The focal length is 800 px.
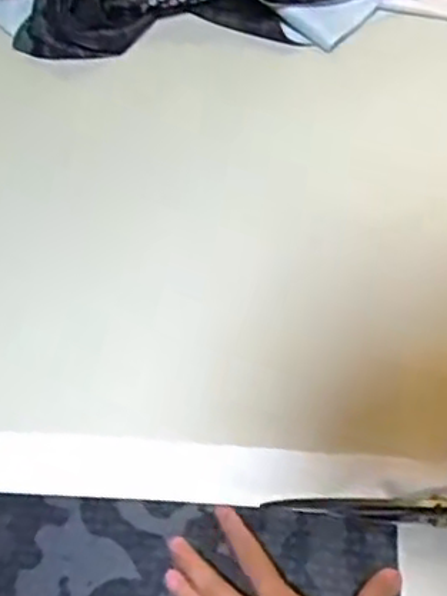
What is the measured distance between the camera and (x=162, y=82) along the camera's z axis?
796mm

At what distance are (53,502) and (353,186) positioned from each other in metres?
0.458

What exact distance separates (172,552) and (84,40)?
478 mm

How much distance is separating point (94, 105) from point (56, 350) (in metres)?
0.257

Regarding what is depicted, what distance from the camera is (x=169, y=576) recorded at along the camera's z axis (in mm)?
533

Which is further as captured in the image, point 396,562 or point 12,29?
point 12,29

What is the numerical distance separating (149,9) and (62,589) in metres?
0.517

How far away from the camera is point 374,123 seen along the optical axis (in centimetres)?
80.7

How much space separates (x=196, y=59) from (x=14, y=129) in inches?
7.73

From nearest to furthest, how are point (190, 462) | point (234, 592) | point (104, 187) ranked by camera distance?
point (234, 592), point (190, 462), point (104, 187)

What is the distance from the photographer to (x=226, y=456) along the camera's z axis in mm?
572

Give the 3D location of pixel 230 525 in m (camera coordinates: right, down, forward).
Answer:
(0.005, 0.153, 0.543)

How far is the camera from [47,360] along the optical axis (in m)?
0.850

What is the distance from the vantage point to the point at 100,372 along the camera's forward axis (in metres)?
0.863

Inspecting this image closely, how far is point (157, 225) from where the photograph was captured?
864 millimetres

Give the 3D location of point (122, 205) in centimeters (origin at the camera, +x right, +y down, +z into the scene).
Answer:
(-10.7, -9.9, 85.6)

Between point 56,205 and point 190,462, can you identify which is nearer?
point 190,462

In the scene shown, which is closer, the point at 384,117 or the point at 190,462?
the point at 190,462

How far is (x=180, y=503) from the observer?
560mm

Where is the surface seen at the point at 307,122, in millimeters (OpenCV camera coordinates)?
(87, -181, 813)

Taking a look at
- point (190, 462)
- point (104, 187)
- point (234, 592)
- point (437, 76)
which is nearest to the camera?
point (234, 592)

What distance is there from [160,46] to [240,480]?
43.7 cm

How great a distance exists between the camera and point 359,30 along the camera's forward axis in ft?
2.459
